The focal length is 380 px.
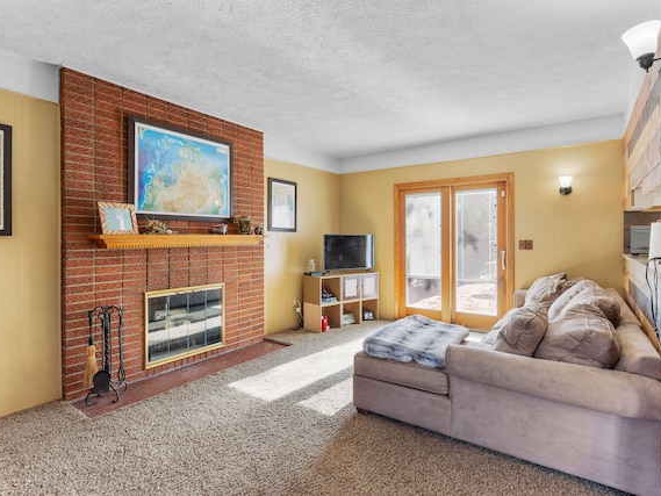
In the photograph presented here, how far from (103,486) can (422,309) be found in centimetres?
432

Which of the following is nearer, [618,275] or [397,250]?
[618,275]

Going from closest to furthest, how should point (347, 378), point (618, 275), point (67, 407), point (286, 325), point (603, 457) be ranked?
1. point (603, 457)
2. point (67, 407)
3. point (347, 378)
4. point (618, 275)
5. point (286, 325)

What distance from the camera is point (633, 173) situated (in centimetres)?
311

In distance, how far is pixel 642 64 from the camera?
1885mm

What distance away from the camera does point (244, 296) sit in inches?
168

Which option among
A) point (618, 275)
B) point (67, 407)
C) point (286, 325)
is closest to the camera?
point (67, 407)

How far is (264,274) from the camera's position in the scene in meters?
4.60

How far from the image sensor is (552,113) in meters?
3.95

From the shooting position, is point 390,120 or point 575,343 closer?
point 575,343

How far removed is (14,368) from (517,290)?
15.5 feet

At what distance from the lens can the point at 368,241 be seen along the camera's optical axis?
5.52 metres

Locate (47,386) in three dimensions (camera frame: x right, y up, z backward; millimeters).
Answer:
(-2133, -1039, -2793)

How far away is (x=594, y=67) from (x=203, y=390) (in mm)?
3941

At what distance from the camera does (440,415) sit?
2.31 meters

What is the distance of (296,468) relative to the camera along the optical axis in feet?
6.72

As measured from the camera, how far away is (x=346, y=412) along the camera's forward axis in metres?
2.69

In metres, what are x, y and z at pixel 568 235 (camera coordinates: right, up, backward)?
(2.65, 0.14, -4.31)

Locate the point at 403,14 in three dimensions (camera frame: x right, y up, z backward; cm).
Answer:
(41, 133, -216)

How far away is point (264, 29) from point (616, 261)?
4120 mm

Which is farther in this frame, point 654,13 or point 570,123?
point 570,123

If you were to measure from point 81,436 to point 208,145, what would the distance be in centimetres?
266

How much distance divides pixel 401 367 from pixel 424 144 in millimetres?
3584
